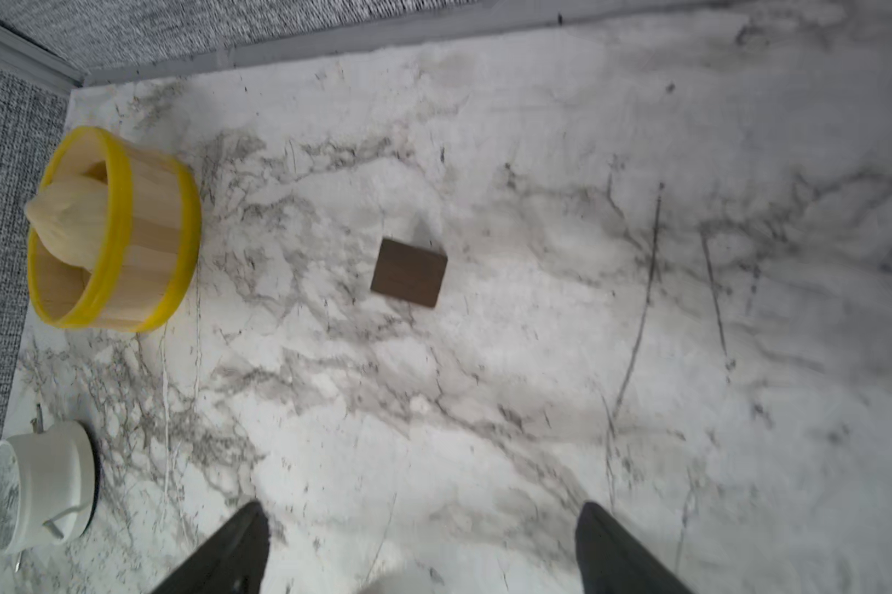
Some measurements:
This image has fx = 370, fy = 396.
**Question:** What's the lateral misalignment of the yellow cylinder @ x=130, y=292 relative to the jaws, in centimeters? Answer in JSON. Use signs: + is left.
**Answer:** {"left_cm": 23.5}

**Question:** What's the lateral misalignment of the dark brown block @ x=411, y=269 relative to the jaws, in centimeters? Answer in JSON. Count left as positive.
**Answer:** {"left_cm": 0.4}

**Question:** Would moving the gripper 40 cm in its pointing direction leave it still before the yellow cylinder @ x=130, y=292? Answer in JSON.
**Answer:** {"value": false}

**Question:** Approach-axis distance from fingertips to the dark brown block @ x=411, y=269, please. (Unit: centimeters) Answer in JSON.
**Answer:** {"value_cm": 13.0}

